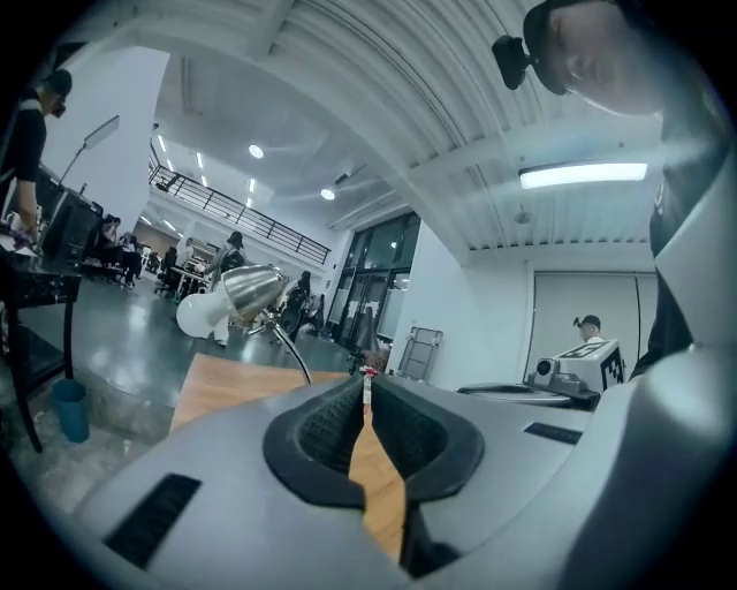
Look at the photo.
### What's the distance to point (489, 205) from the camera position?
179cm

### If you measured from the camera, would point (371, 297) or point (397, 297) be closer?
point (397, 297)

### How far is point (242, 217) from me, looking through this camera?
494cm

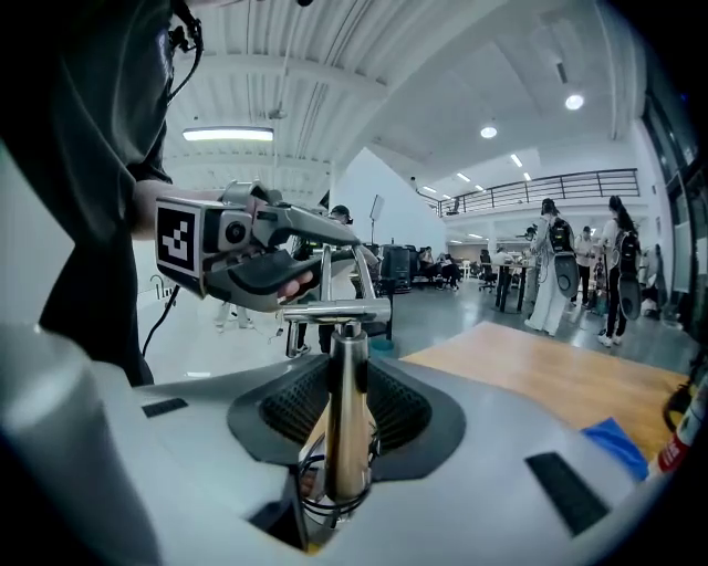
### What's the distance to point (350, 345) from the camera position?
10cm

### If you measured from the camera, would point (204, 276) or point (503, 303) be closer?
point (204, 276)

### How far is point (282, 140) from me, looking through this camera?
208cm

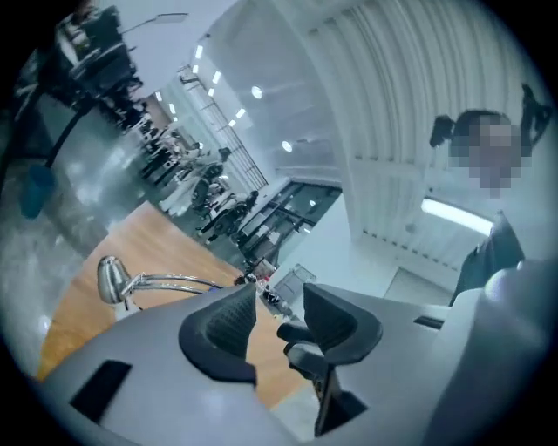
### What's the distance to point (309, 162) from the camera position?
536cm

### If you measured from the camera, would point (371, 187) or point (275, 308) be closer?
point (371, 187)

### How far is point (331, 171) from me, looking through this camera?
470cm

